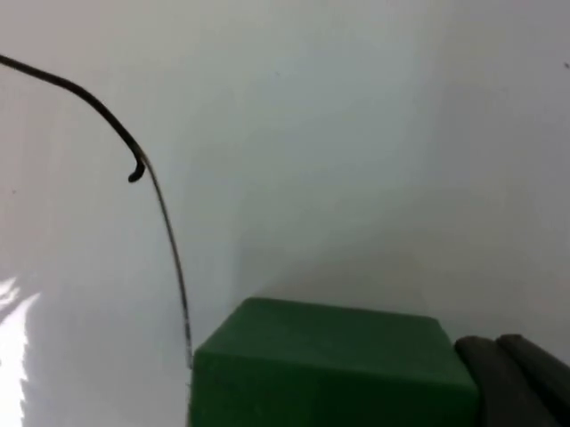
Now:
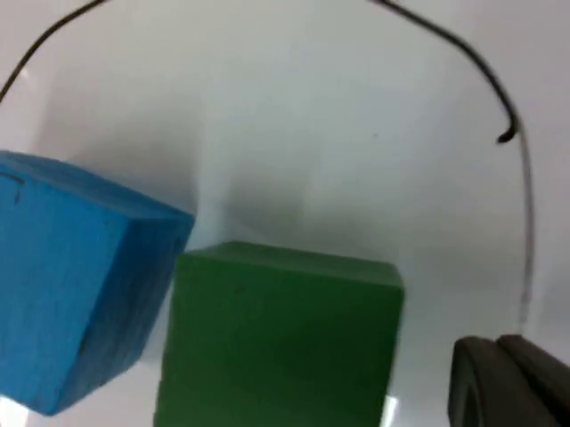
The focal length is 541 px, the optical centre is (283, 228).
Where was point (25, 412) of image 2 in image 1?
out of view
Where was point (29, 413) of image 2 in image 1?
out of view
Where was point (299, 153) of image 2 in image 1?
out of view
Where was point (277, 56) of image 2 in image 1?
out of view
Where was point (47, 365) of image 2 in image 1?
out of view
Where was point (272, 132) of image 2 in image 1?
out of view
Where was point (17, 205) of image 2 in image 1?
out of view
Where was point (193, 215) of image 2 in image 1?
out of view
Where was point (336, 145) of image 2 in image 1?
out of view
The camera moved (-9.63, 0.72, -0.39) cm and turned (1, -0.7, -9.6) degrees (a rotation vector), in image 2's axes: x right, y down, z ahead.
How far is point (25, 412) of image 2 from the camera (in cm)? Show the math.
In image 1: out of view, so can't triangulate
Depth ≈ 18.1 cm
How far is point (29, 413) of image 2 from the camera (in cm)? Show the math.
In image 1: out of view, so can't triangulate
Depth ≈ 18.1 cm
